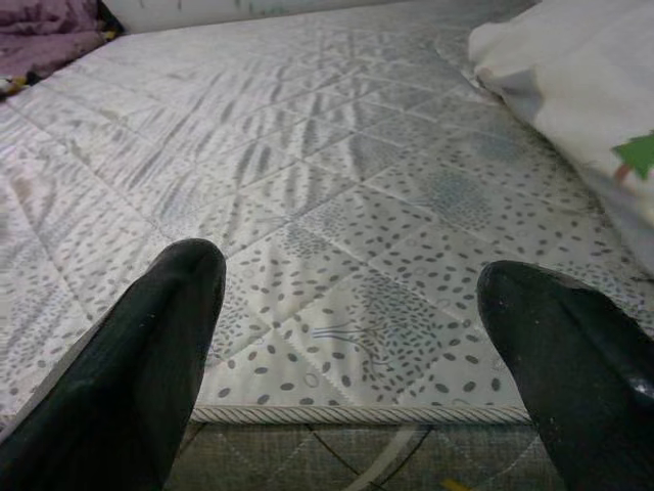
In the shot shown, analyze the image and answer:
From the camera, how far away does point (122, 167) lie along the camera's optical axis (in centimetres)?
56.4

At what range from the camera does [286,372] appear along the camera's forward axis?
27.9 centimetres

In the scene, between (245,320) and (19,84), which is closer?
(245,320)

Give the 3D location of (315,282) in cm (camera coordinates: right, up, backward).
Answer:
(-1.2, -3.1, -34.3)

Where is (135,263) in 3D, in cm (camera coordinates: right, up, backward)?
(-18.3, -1.7, -39.1)

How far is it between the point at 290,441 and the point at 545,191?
1.116ft

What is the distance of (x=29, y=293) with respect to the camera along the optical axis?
1.237ft

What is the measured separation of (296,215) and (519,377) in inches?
13.81

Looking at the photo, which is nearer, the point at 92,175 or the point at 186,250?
the point at 186,250

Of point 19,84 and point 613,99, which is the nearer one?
point 613,99

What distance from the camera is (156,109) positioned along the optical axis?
729 mm

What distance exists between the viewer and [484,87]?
0.63 metres

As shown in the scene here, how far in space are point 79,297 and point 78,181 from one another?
0.25 meters

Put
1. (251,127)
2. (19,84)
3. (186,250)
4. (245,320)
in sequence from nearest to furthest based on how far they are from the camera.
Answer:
(186,250) → (245,320) → (251,127) → (19,84)

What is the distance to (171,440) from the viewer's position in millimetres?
74

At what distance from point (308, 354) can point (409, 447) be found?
0.288 ft

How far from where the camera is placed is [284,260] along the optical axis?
0.37 metres

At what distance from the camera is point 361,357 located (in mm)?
282

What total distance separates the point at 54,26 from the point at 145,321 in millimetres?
1592

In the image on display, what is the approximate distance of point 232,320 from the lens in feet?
1.05

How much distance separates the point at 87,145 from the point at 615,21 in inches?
27.34

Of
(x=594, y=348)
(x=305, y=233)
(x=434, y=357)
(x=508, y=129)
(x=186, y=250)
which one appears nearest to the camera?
(x=594, y=348)

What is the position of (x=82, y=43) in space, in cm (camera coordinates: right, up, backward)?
(-70.1, 57.3, -117.2)
